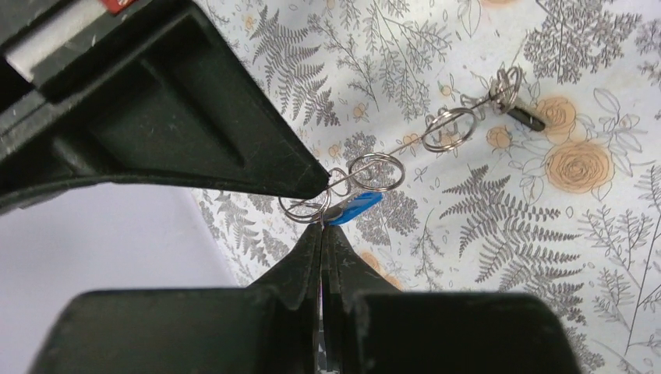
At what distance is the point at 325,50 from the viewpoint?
1.117 ft

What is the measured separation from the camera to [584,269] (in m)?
0.26

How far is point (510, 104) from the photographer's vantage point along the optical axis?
10.03 inches

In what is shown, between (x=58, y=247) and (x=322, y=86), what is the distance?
0.48 metres

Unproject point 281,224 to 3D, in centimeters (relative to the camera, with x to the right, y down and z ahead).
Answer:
(-7.4, 4.9, 49.3)

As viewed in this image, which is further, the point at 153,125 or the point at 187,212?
the point at 187,212

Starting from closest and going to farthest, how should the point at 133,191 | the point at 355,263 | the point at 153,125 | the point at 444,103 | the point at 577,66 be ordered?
1. the point at 355,263
2. the point at 153,125
3. the point at 577,66
4. the point at 444,103
5. the point at 133,191

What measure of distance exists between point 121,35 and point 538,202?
0.948 ft

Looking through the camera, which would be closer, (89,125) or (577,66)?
(89,125)

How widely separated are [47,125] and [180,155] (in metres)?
0.04

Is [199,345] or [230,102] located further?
[230,102]

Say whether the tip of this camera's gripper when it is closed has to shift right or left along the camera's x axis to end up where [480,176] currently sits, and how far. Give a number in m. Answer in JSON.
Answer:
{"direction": "right", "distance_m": 0.130}

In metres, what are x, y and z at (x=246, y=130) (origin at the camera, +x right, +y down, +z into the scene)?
(-0.032, -0.023, 0.126)

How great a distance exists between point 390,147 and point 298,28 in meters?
0.16

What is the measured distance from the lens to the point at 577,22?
0.21m

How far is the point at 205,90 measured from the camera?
119mm

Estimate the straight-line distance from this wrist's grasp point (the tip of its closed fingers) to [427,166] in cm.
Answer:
19.5

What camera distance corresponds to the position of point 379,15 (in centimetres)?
29.3

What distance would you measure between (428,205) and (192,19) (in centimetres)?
27.4

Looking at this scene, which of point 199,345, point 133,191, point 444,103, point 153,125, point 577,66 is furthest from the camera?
point 133,191

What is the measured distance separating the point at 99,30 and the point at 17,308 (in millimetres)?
575

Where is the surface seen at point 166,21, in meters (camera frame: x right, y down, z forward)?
(-0.051, -0.052, 0.101)

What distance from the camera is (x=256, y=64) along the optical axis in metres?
0.41

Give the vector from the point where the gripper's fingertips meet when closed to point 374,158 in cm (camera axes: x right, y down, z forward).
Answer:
(4.6, -5.2, 19.8)

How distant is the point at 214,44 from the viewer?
0.354 feet

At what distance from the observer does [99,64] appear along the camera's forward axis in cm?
9.8

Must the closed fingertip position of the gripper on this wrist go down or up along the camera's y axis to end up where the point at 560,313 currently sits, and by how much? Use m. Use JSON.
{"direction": "down", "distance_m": 0.088}
